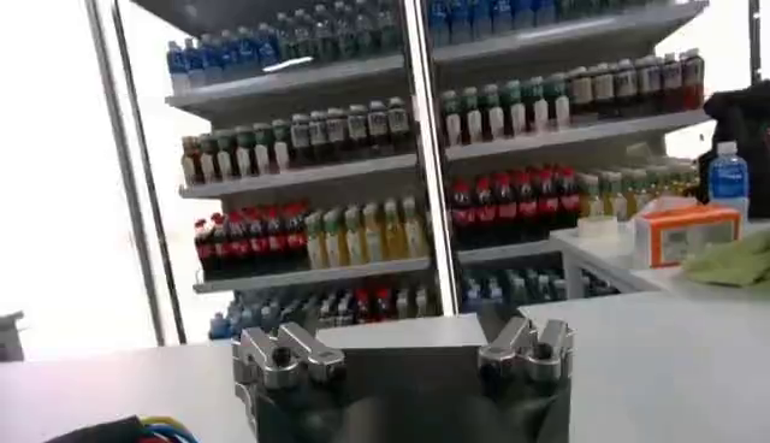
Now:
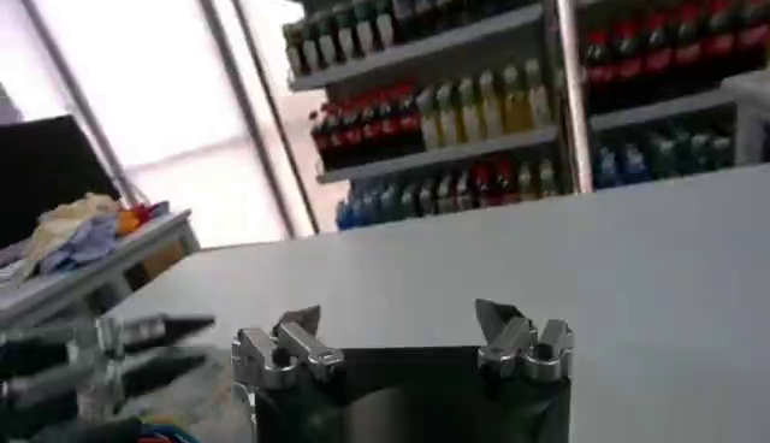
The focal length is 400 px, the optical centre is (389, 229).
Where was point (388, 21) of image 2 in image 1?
[284, 148]
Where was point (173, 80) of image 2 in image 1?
[57, 169]
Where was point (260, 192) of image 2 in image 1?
[133, 297]
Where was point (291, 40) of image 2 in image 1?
[190, 151]
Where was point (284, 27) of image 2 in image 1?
[184, 138]
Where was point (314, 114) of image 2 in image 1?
[202, 222]
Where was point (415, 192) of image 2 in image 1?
[297, 308]
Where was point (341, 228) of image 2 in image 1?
[213, 340]
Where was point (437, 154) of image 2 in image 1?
[321, 273]
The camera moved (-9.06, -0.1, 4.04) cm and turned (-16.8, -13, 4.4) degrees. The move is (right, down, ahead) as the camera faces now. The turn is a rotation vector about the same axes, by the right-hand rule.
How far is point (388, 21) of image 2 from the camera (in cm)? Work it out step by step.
In image 1: (284, 148)
Lens distortion: small
Without the rotation = (284, 148) rotated by (16.8, 13, -4.4) degrees = (361, 25)
Parallax in x = 361 - 388 = -27 px
Pixels from centre = 361 - 389 = -28 px
Depth = (focal length · move right - pixels from centre · move ahead) / parallax = (400 · (-9.06) - (-28) · 4.04) / (-27) = (-3624 - (-113.12)) / (-27) = -3510.88 / (-27) = 130.0 cm
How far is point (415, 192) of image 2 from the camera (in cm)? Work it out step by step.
In image 1: (297, 308)
Lens distortion: small
Without the rotation = (297, 308) rotated by (16.8, 13, -4.4) degrees = (392, 192)
Parallax in x = 392 - 415 = -23 px
Pixels from centre = 392 - 389 = 3 px
Depth = (focal length · move right - pixels from centre · move ahead) / parallax = (400 · (-9.06) - 3 · 4.04) / (-23) = (-3624 - 12.12) / (-23) = -3636.12 / (-23) = 158.1 cm
